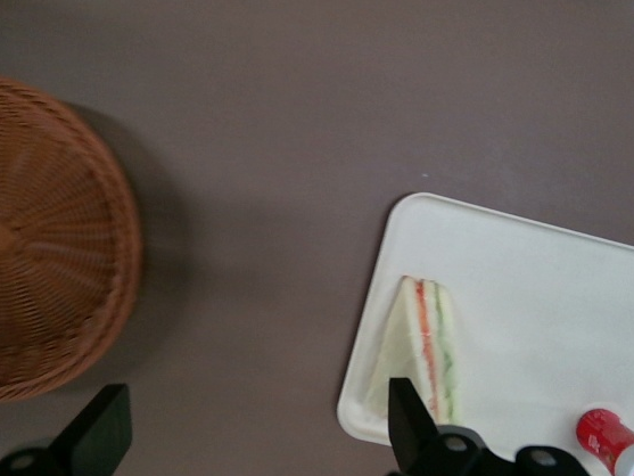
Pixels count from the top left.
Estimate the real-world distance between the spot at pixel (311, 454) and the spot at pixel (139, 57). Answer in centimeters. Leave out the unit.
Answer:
44.2
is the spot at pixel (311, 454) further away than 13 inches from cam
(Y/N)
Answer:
Y.
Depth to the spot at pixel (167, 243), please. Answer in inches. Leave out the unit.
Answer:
17.5
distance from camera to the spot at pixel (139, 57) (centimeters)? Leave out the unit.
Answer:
42.3
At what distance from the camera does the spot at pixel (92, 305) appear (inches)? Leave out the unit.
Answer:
17.3
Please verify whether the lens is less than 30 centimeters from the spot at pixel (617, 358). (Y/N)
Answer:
N.
